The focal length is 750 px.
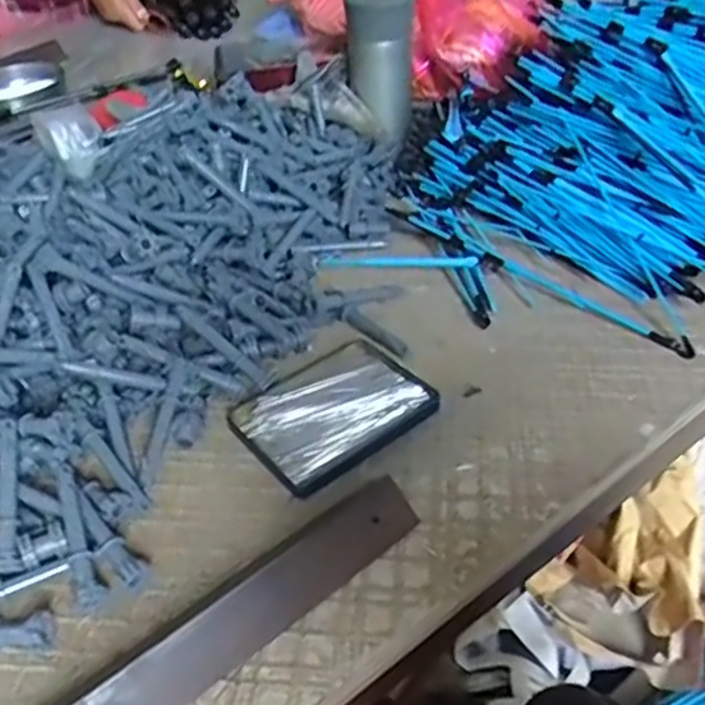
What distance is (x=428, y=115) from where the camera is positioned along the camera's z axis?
91.6 cm

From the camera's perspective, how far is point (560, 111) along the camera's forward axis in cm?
65.3

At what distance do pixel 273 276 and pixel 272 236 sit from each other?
2.22 inches

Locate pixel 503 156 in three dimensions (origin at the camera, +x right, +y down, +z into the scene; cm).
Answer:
(13.8, -17.8, 68.6)

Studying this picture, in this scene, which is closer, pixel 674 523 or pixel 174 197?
pixel 174 197

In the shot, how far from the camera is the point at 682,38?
649mm

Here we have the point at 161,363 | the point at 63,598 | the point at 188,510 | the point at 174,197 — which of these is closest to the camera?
the point at 63,598

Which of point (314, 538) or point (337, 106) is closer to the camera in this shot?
point (314, 538)

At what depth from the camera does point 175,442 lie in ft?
1.71

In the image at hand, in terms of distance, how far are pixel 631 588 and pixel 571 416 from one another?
50.5cm

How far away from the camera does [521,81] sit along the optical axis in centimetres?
67.7

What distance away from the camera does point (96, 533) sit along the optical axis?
1.511ft

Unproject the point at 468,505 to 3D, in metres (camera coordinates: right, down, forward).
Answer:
(0.073, 0.096, 0.477)

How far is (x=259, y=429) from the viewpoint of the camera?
534 millimetres

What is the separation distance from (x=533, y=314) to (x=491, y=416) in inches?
4.91

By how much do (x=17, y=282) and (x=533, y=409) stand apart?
383 mm

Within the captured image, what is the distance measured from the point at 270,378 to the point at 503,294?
0.703ft

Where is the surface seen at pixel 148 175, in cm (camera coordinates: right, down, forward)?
(-18.6, -16.2, 69.0)

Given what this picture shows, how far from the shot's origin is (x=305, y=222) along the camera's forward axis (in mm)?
704

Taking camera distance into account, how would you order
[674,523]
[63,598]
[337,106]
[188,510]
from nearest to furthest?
[63,598] → [188,510] → [337,106] → [674,523]

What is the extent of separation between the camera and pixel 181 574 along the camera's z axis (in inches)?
17.83

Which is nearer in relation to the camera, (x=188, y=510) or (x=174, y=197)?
(x=188, y=510)

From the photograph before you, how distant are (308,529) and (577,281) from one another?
32.0 centimetres
